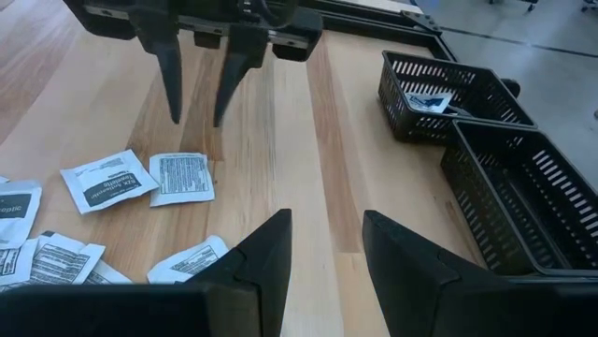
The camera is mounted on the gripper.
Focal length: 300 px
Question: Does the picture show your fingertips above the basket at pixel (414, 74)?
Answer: no

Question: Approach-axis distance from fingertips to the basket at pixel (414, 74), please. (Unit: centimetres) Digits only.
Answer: 30.3

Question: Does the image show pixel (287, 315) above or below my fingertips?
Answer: below

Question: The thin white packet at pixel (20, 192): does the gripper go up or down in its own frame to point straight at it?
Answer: down

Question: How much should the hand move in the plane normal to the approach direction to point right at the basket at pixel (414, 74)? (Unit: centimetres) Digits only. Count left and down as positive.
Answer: -13.5, -3.5

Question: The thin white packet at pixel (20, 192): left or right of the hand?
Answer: left

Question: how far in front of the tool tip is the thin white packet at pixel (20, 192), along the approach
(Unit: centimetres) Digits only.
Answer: 9.6

